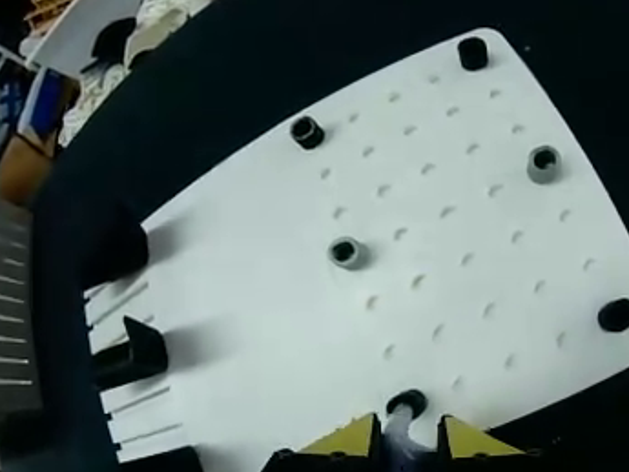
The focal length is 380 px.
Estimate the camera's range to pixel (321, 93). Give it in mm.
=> 191 millimeters
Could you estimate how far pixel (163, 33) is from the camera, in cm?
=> 62.8 centimeters
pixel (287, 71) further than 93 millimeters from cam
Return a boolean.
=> true
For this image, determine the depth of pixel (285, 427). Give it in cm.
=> 14.9 centimeters
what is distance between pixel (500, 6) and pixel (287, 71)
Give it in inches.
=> 4.8 inches
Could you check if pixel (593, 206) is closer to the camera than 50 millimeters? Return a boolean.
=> false
